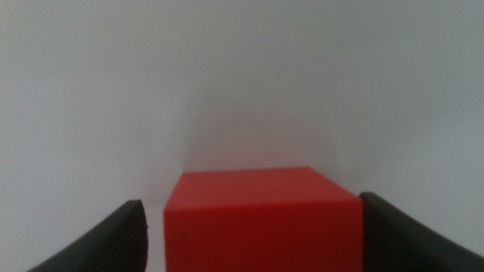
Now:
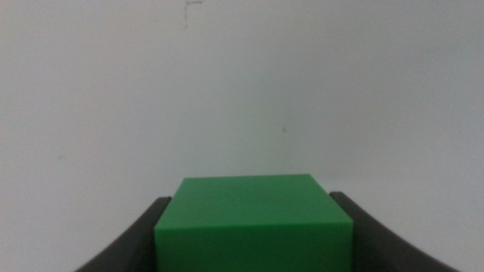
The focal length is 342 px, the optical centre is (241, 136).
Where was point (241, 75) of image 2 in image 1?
out of view
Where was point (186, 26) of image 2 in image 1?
out of view
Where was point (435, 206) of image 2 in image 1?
out of view
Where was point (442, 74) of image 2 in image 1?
out of view
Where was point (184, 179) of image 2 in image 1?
moved
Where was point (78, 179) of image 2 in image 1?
out of view
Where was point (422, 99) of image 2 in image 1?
out of view
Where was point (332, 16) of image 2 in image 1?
out of view
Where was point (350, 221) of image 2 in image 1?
on the gripper
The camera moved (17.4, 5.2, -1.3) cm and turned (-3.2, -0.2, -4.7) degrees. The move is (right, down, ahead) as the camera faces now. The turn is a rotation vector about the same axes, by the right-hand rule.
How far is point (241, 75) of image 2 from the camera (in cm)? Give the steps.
Same point in image 1: out of view, so can't triangulate
Estimated depth ≈ 17.1 cm
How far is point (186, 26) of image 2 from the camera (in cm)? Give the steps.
Same point in image 1: out of view, so can't triangulate
Estimated depth ≈ 17.0 cm
